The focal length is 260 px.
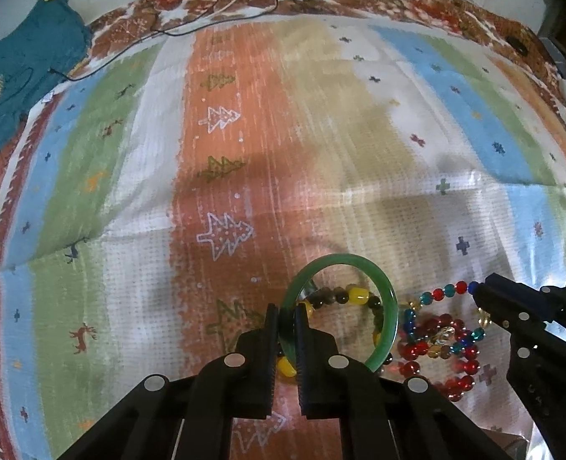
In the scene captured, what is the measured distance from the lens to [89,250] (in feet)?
0.58

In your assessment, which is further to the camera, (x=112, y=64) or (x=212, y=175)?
(x=112, y=64)

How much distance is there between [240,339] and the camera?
0.09 metres

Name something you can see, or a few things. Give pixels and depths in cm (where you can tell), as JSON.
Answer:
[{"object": "smooth green bangle", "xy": [387, 304]}, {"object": "striped blanket", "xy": [322, 142], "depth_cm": 22.2}]

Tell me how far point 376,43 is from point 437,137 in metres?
0.23

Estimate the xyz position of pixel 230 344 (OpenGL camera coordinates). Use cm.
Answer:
(-3.5, -7.4, -15.3)

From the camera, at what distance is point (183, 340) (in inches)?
6.05

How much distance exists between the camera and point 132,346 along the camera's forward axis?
0.492 feet

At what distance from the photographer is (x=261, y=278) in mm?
175

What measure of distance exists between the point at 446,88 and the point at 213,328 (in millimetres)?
410

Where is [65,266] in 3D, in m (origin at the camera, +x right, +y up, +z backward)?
(-0.204, -0.029, -0.174)

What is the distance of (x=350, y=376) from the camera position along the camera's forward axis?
0.218ft

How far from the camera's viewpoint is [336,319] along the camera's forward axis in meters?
0.16

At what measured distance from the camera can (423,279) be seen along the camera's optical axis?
17.1cm

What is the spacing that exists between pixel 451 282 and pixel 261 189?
0.17 m

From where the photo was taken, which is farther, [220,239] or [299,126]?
[299,126]

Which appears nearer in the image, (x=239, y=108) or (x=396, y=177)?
(x=396, y=177)

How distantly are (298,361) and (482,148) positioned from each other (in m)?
0.31
